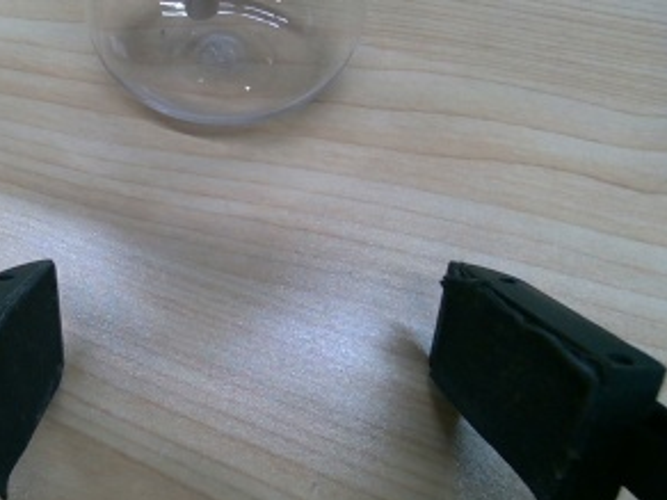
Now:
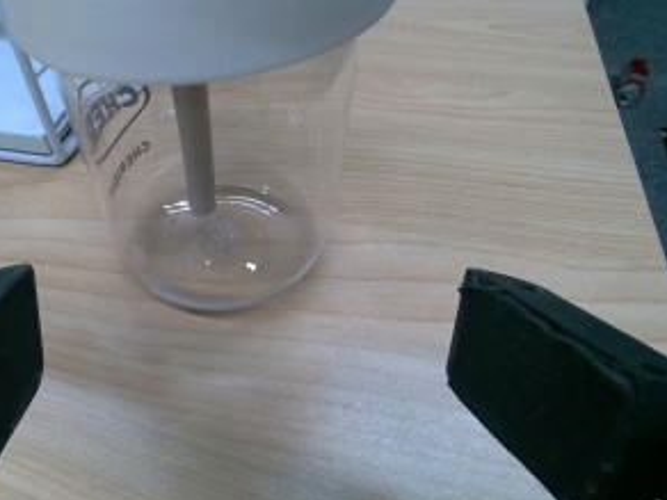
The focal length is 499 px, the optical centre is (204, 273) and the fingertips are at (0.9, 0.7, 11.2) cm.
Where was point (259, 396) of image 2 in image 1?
[261, 225]
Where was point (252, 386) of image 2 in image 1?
[252, 214]
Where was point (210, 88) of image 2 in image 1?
out of view
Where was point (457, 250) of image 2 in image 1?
[496, 84]
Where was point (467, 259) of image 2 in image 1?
[506, 95]
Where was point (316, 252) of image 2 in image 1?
[330, 74]
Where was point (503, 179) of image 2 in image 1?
[556, 12]
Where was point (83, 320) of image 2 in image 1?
[49, 133]
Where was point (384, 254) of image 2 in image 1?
[412, 83]
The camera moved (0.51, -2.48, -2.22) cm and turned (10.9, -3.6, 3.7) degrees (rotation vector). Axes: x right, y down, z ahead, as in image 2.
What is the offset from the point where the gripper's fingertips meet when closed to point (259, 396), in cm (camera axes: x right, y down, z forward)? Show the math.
Same point in image 1: (261, 225)
Lens distortion: small
With the camera's turn undone = (261, 225) rotated by (-10.9, 3.6, -3.7) degrees = (293, 316)
Disparity in y = 316 - 396 = -80 px
Pixels from centre = 316 - 273 = 43 px
Depth = (focal length * move down - pixels from centre * move ahead) / disparity = (499 * (-2.48) - 43 * (-2.22)) / (-80) = (-1237.52 - (-95.46)) / (-80) = -1142.06 / (-80) = 14.3 cm
Right of the camera = (x - centre x) * depth / focal length = (259 - 204) * 14.3 / 499 = 1.6 cm
Down from the camera = (y - centre y) * depth / focal length = (396 - 273) * 14.3 / 499 = 3.5 cm
From the fingertips = (right, down, depth) - fingertips = (1.6, 3.5, 14.3) - (0.9, 0.7, 11.2) = (0.7, 2.8, 3.1) cm
Between the fingers? no
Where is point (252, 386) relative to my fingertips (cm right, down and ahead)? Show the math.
Same point in image 1: (252, 214)
Lens distortion: small
With the camera's turn undone = (252, 214) rotated by (-10.9, 3.6, -3.7) degrees = (283, 305)
Disparity in y = 305 - 386 = -81 px
Pixels from centre = 305 - 273 = 32 px
Depth = (focal length * move down - pixels from centre * move ahead) / disparity = (499 * (-2.48) - 32 * (-2.22)) / (-81) = (-1237.52 - (-71.04)) / (-81) = -1166.48 / (-81) = 14.4 cm
Right of the camera = (x - centre x) * depth / focal length = (252 - 204) * 14.4 / 499 = 1.4 cm
Down from the camera = (y - centre y) * depth / focal length = (386 - 273) * 14.4 / 499 = 3.3 cm
From the fingertips = (right, down, depth) - fingertips = (1.4, 3.3, 14.4) - (0.9, 0.7, 11.2) = (0.5, 2.6, 3.2) cm
Between the fingers? no
